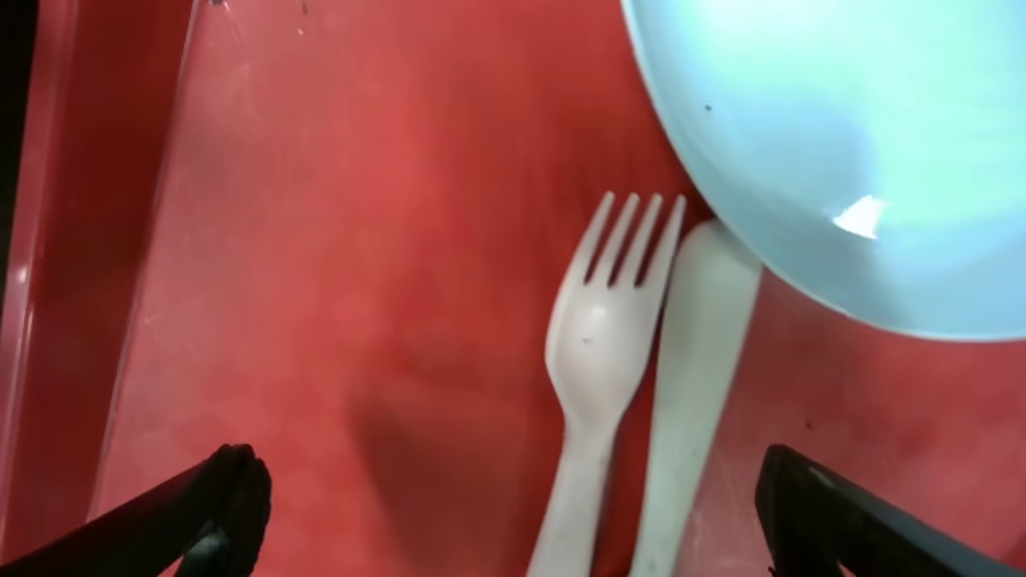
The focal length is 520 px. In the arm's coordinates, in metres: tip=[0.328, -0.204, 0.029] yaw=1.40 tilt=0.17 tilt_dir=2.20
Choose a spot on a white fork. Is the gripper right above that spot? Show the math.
White fork: at (601, 353)
Going straight down, the gripper lands at: (492, 374)
Gap right in the picture ≈ 0.026 m
Gap up in the picture ≈ 0.009 m
Picture right, in the arm's axes = (cos(yaw), sin(yaw)) = (cos(1.40), sin(1.40)) = (0.170, 0.985)
Picture up, in the arm's axes = (-sin(yaw), cos(yaw)) = (-0.985, 0.170)
Move = gap right × picture right + gap up × picture up = 0.026 × (0.170, 0.985) + 0.009 × (-0.985, 0.170) = (-0.004, 0.027) m
Goal = tip + move = (0.328, -0.204) + (-0.004, 0.027) = (0.324, -0.177) m
Distance to move = √((-0.004)² + 0.027²) = 0.027 m
Lined up (within 0.02 m)? 0.027 ≥ 0.02, so no
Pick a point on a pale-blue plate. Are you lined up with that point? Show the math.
Pale-blue plate: at (834, 145)
Going straight down, the gripper lands at: (492, 374)
Gap right in the picture ≈ 0.078 m
Gap up in the picture ≈ 0.056 m
Picture right, in the arm's axes = (cos(yaw), sin(yaw)) = (cos(1.40), sin(1.40)) = (0.170, 0.985)
Picture up, in the arm's axes = (-sin(yaw), cos(yaw)) = (-0.985, 0.170)
Move = gap right × picture right + gap up × picture up = 0.078 × (0.170, 0.985) + 0.056 × (-0.985, 0.170) = (-0.042, 0.086) m
Goal = tip + move = (0.328, -0.204) + (-0.042, 0.086) = (0.286, -0.118) m
Distance to move = √((-0.042)² + 0.086²) = 0.096 m
Lined up (within 0.02 m)? 0.096 ≥ 0.02, so no
